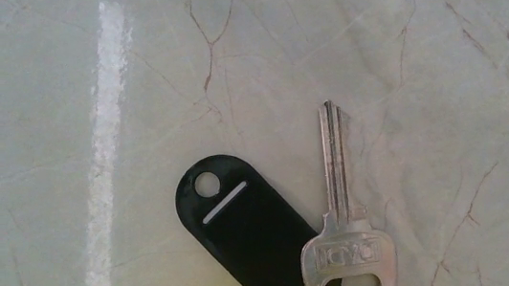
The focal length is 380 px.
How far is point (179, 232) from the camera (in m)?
0.094
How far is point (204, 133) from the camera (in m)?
0.094
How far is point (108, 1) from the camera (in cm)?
9.4
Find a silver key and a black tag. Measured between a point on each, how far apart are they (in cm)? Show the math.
Silver key: pixel (349, 251), depth ≈ 9.6 cm
Black tag: pixel (247, 227), depth ≈ 9.3 cm
Difference in the image plane ≈ 2.6 cm
Depth difference = 9.6 - 9.3 = 0.3 cm
Total distance = √(difference in the image plane² + depth difference²) = √(2.6² + 0.3²) = 2.6 cm
